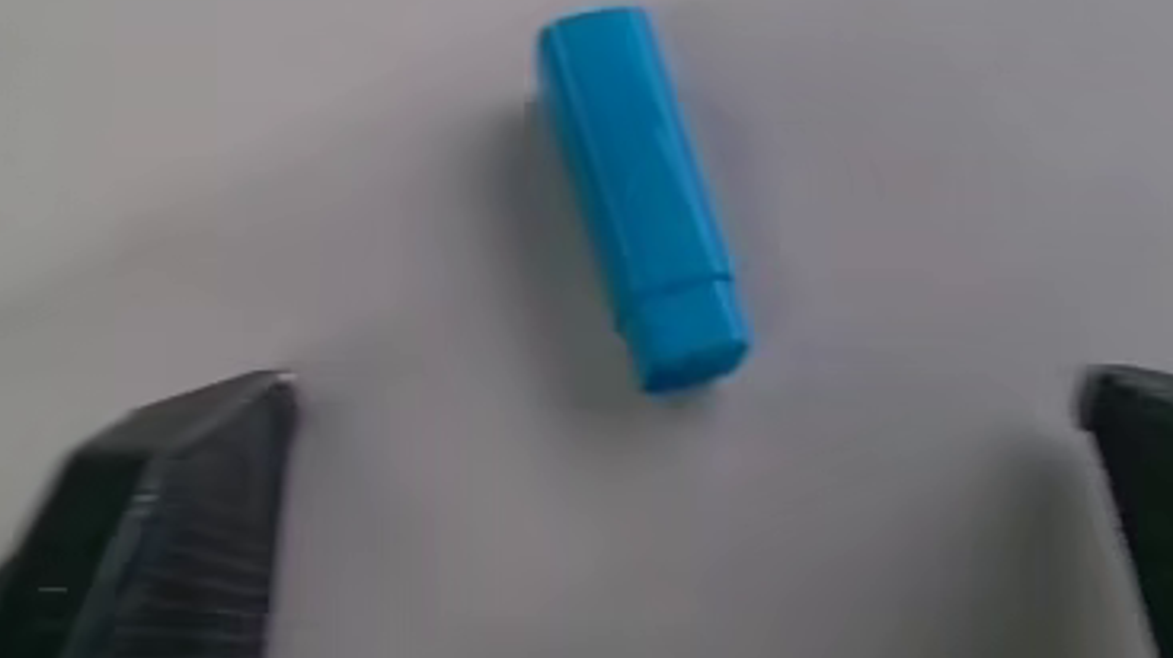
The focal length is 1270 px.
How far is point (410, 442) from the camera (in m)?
0.106
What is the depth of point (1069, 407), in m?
0.107
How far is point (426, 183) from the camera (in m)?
0.115
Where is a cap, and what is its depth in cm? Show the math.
Pixel: (634, 193)
Endpoints: (582, 13), (705, 383)
Size in pixels = sqrt((705 - 582)**2 + (383 - 13)**2) = 390 px
Physical size ~ 3.5 cm
Distance from the camera = focal length * physical size / size in pixels = 1270 * 3.5 / 390 = 11.4 cm
